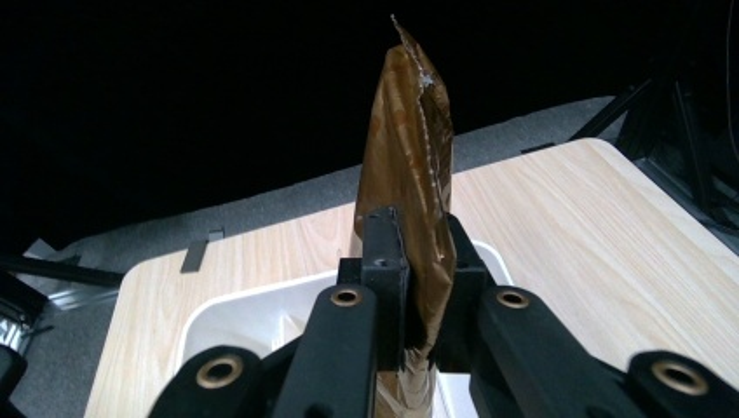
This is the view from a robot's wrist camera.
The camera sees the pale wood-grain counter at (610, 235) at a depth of 37.6 centimetres.
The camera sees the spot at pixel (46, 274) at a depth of 114.9 centimetres.
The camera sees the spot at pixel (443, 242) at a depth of 7.5 centimetres.
